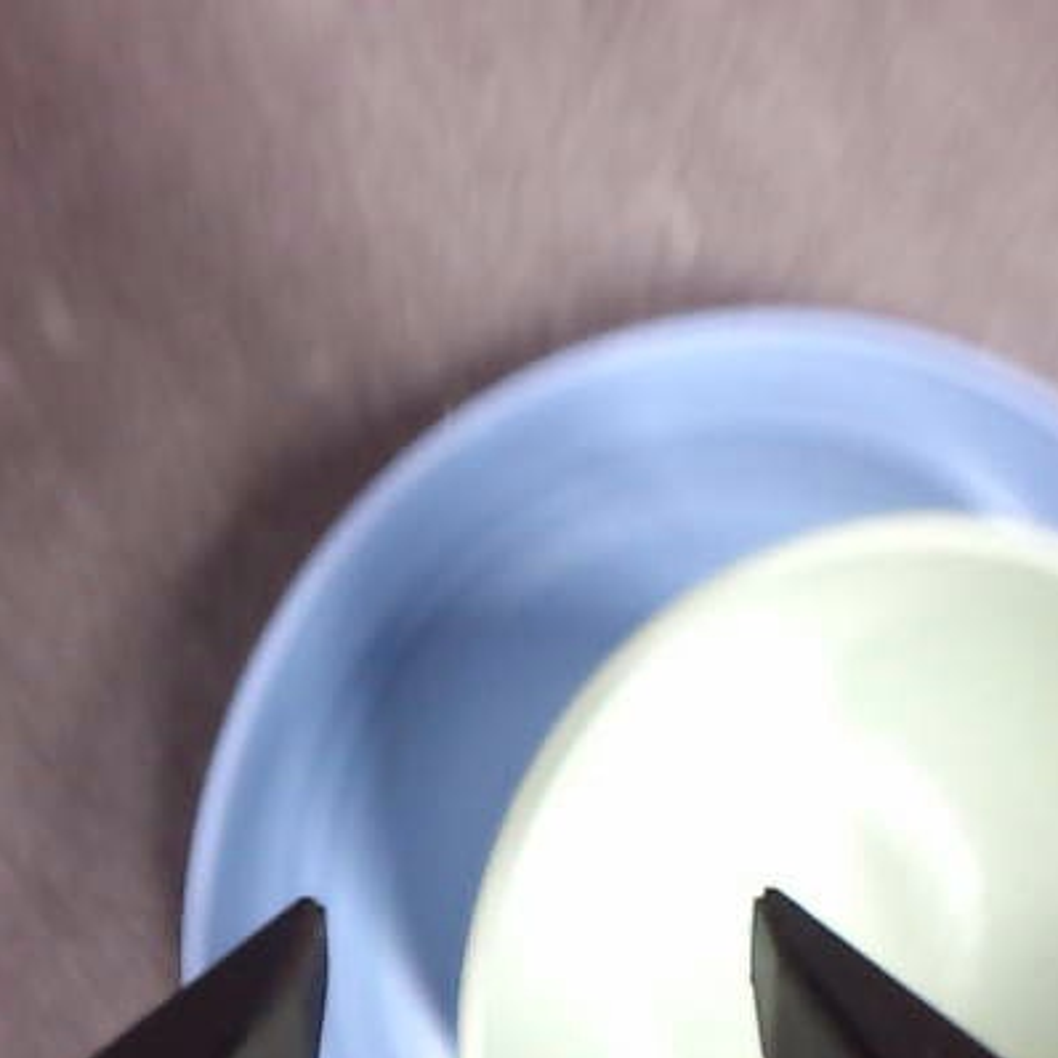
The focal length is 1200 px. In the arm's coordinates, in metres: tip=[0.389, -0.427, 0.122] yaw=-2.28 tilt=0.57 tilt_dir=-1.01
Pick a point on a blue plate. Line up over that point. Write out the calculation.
Blue plate: pixel (365, 774)
Spot straight below the gripper: (501, 917)
Offset right in the image ≈ -0.017 m
Offset up in the image ≈ 0.021 m
Image right, in the arm's axes = (cos(yaw), sin(yaw)) = (cos(-2.28), sin(-2.28)) = (-0.651, -0.759)
Image up, in the arm's axes = (-sin(yaw), cos(yaw)) = (0.759, -0.651)
Move = offset right × image right + offset up × image up = -0.017 × (-0.651, -0.759) + 0.021 × (0.759, -0.651) = (0.027, -0.001) m
New position = tip + move = (0.389, -0.427) + (0.027, -0.001) = (0.416, -0.428) m
Distance to move = √(0.027² + (-0.001)²) = 0.027 m
Lined up to begin with (within 0.02 m)? 0.027 ≥ 0.02, so no
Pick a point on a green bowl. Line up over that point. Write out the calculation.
Green bowl: pixel (926, 875)
Spot straight below the gripper: (501, 917)
Offset right in the image ≈ 0.085 m
Offset up in the image ≈ 0.005 m
Image right, in the arm's axes = (cos(yaw), sin(yaw)) = (cos(-2.28), sin(-2.28)) = (-0.651, -0.759)
Image up, in the arm's axes = (-sin(yaw), cos(yaw)) = (0.759, -0.651)
Move = offset right × image right + offset up × image up = 0.085 × (-0.651, -0.759) + 0.005 × (0.759, -0.651) = (-0.052, -0.068) m
New position = tip + move = (0.389, -0.427) + (-0.052, -0.068) = (0.337, -0.495) m
Distance to move = √((-0.052)² + (-0.068)²) = 0.086 m
Lined up to begin with (within 0.02 m)? 0.086 ≥ 0.02, so no
